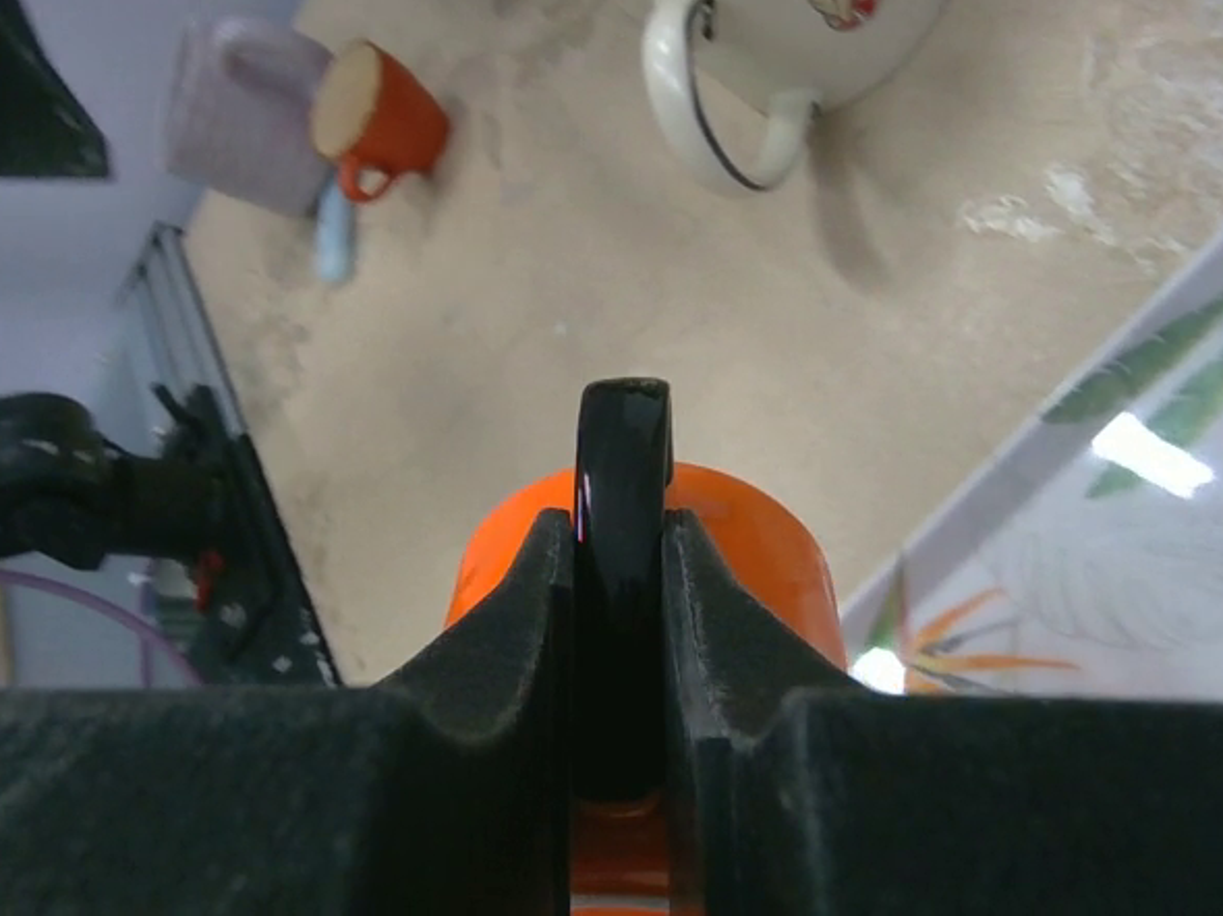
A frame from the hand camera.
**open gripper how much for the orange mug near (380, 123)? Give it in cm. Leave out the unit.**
6.2

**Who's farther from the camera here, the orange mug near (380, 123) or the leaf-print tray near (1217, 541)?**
orange mug

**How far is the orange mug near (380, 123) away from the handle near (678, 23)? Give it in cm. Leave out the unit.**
24.2

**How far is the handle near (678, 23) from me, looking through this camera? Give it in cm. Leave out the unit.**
26.0

